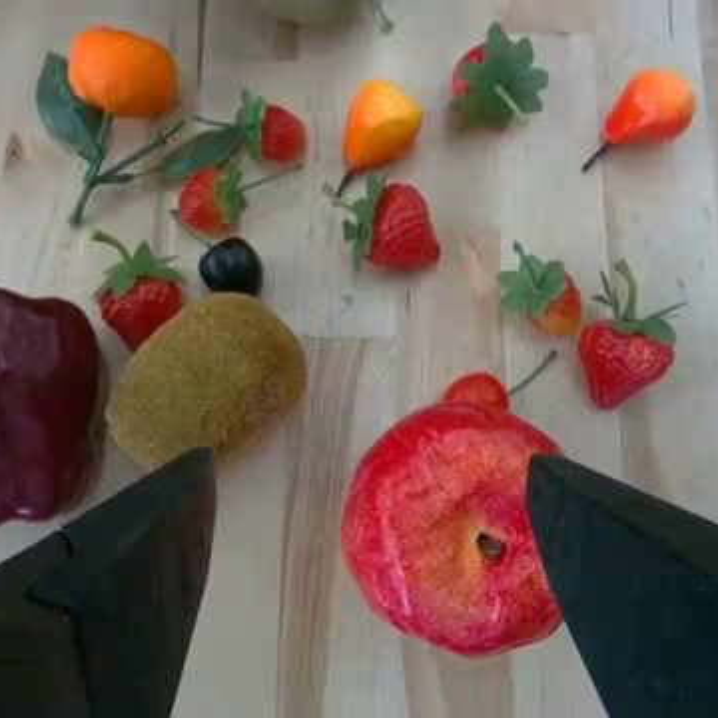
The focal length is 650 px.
If a strip of tape covers one side edge of the picture far enough to hide the big red fruit @ (449, 529) but not the kiwi, which edge is it on: left or right?
A. right
B. left
A
Which side of the kiwi do I nudge, left or right, so it ends up closer to the middle of the image?
A. right
B. left
B
If I stand where the camera is, which way do I move my hand to go from the big red fruit @ (449, 529) to the dark red apple, left or right?
A. left
B. right
A
